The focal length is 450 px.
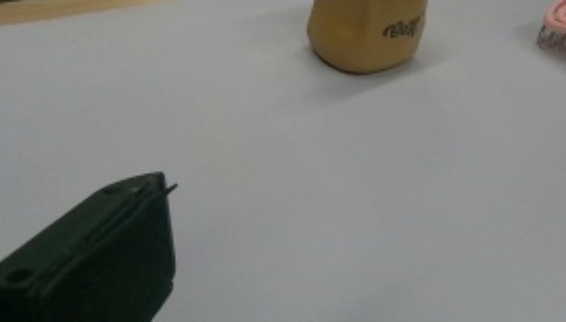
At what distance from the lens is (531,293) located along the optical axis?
0.180 m

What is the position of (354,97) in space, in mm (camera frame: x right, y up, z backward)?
(47, 42, -294)

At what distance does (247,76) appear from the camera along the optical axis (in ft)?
1.011

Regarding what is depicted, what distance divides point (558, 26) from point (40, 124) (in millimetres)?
381

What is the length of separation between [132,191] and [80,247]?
0.053 ft

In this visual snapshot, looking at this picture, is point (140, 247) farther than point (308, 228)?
No

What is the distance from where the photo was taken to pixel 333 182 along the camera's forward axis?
23.0cm

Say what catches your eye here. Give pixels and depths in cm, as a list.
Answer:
- cup (372, 3): 28.2 cm

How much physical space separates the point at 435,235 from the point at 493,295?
37mm

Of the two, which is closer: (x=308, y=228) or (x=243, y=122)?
(x=308, y=228)

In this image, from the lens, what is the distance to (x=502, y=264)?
19.1cm

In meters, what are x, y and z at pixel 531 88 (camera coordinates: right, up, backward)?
(0.183, 0.053, -0.314)

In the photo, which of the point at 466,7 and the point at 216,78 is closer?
the point at 216,78

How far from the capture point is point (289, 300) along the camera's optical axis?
0.178 metres

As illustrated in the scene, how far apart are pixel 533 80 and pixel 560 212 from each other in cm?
14.5

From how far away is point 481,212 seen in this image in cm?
21.6

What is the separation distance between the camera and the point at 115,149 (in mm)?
245

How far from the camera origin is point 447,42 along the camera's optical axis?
0.366 metres
